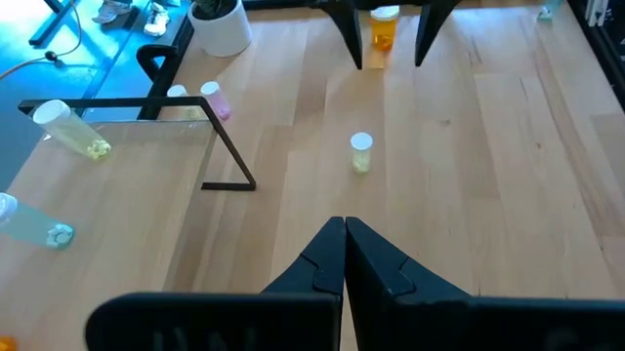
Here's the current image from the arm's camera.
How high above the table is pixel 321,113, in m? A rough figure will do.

0.00

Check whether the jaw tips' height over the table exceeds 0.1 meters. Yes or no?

Yes

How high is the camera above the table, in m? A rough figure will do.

0.38

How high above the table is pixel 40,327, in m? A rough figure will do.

0.15

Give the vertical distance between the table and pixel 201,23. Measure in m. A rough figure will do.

0.07

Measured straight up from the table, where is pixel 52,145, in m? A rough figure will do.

0.15

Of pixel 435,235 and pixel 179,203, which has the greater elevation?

pixel 179,203

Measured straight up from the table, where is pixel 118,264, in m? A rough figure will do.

0.15

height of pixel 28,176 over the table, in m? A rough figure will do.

0.15

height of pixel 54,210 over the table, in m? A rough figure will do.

0.15

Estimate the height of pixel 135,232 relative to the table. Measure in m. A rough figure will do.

0.15

